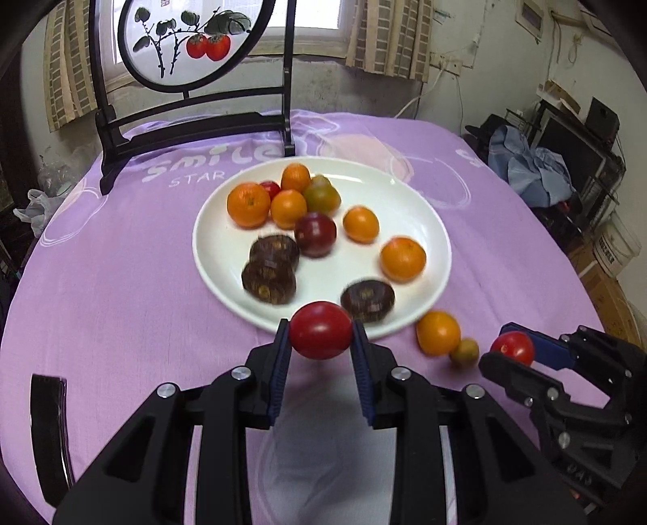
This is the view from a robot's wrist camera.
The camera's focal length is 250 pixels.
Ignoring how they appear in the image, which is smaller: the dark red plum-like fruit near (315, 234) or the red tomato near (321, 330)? the red tomato
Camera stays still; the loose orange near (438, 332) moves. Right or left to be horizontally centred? left
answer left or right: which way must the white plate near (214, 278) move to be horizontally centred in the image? right
